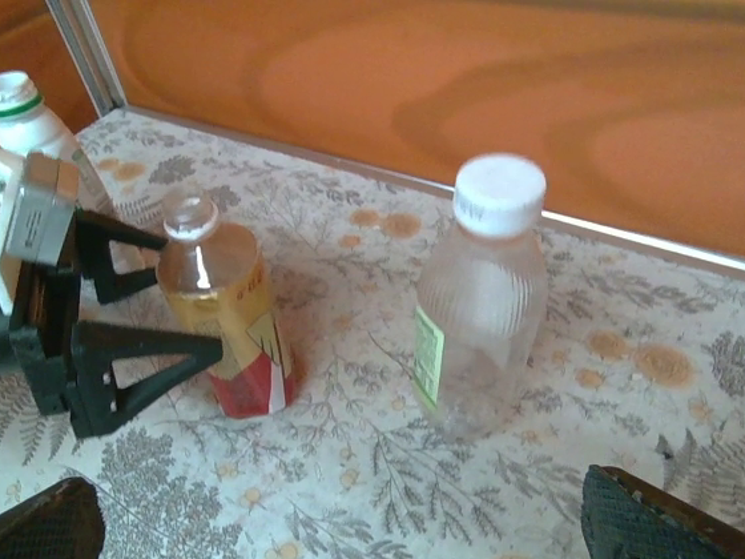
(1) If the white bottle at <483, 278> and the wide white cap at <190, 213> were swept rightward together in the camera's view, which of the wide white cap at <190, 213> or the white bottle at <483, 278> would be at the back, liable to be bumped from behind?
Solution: The wide white cap
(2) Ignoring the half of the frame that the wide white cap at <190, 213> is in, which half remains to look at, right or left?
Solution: Right
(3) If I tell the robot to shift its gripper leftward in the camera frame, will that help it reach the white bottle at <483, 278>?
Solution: No
